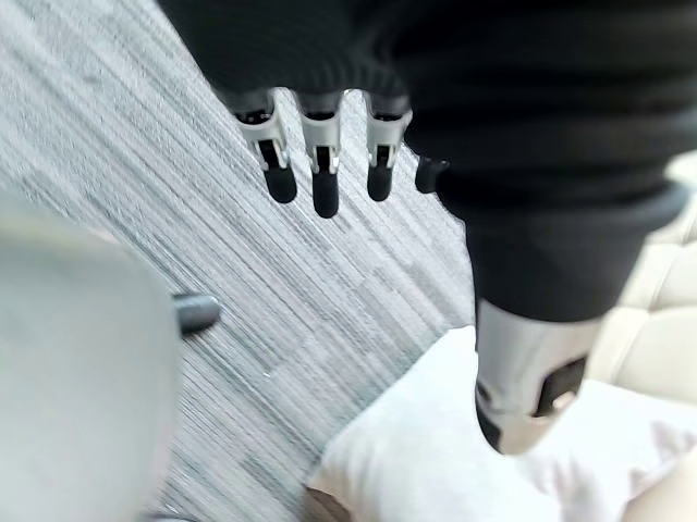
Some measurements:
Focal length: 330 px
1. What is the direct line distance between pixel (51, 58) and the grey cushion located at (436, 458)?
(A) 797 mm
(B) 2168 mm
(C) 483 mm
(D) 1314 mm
A
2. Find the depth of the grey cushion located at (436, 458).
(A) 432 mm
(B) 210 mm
A
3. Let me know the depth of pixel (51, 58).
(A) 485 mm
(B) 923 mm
A
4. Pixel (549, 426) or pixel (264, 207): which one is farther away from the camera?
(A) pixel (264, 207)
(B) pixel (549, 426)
A
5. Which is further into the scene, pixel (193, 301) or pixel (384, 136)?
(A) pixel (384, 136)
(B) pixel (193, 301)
B
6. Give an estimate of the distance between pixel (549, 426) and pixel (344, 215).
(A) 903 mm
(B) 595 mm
B
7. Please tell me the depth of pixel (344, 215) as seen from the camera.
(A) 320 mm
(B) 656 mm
B
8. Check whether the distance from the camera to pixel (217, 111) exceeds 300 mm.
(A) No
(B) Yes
B
